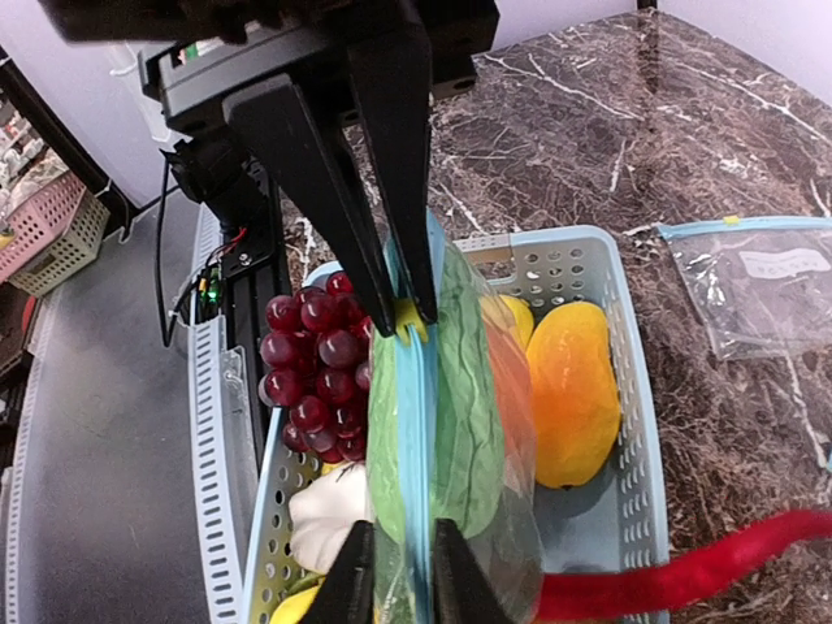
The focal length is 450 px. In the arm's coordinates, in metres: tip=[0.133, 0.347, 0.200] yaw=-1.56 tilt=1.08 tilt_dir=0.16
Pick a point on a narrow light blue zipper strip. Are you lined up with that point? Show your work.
Narrow light blue zipper strip: at (668, 233)
Where the gripper would land if it went straight down: (405, 539)
Offset right in the image ≈ 0.182 m
Offset up in the image ≈ 0.234 m
Image right, in the arm's axes = (cos(yaw), sin(yaw)) = (cos(-1.56), sin(-1.56)) = (0.011, -1.000)
Image up, in the arm's axes = (-sin(yaw), cos(yaw)) = (1.000, 0.011)
Move = offset right · image right + offset up · image up = 0.182 · (0.011, -1.000) + 0.234 · (1.000, 0.011) = (0.236, -0.179) m
Target = tip + move = (0.133, 0.347) + (0.236, -0.179) = (0.369, 0.168) m
Length of the move = √(0.236² + (-0.179)²) = 0.296 m
Lined up (within 0.02 m)? 0.296 ≥ 0.02, so no
